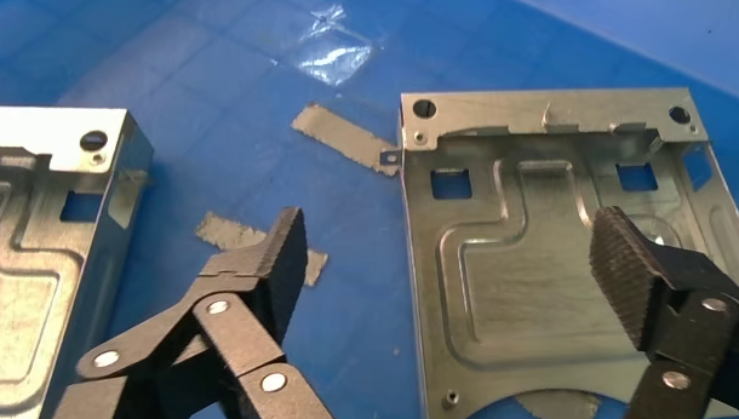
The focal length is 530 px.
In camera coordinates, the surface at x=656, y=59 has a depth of 27.7 cm.
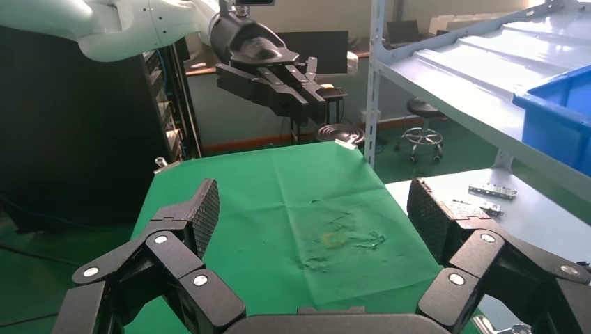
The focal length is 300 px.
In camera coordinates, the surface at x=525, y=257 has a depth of 9.2 cm.
